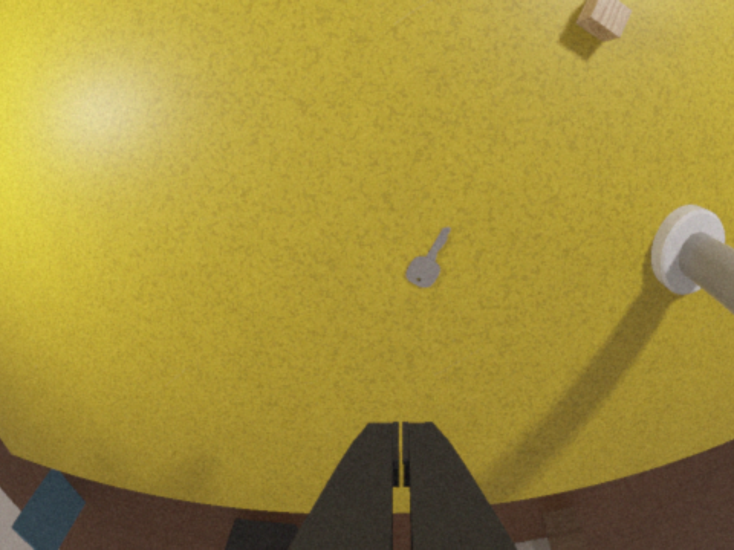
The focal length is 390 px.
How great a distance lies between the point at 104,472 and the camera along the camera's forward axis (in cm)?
55.1

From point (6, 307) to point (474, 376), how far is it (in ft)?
2.174

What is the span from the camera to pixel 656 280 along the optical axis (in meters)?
0.318

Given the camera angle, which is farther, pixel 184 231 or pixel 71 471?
pixel 71 471

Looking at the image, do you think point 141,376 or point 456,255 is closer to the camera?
point 456,255

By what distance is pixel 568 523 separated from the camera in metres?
1.382

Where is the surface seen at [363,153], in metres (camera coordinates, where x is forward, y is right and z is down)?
(0.302, -0.004, -0.097)

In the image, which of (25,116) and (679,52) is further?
(25,116)

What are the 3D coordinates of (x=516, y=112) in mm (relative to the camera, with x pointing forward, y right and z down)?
(276, 116, -130)

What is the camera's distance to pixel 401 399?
0.398 meters

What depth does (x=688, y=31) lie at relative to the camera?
0.218 m

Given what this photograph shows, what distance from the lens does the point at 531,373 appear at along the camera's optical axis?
0.373 metres

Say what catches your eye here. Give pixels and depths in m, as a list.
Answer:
- cube (604,19): 0.211 m
- key (427,263): 0.332 m

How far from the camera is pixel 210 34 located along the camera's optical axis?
26.9cm

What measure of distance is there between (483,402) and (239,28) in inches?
16.91

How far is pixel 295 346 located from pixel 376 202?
6.50 inches

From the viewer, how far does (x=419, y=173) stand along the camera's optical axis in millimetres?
304

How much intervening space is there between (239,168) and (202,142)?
1.67 inches
